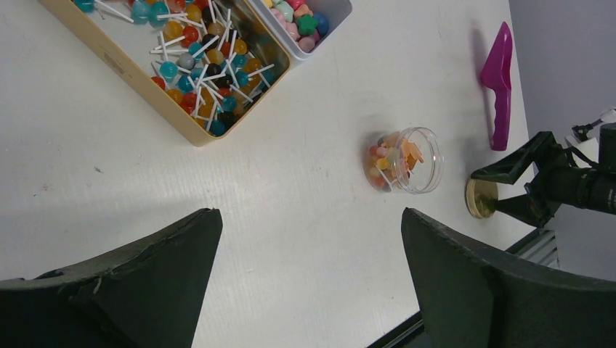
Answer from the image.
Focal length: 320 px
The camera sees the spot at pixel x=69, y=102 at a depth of 23.9 centimetres.
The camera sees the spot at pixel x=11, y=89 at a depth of 22.1 centimetres.
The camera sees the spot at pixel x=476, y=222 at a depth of 55.4 centimetres.
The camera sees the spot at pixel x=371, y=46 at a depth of 42.9 centimetres.
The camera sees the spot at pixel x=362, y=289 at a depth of 39.5 centimetres.
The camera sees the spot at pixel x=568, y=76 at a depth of 68.6 centimetres.
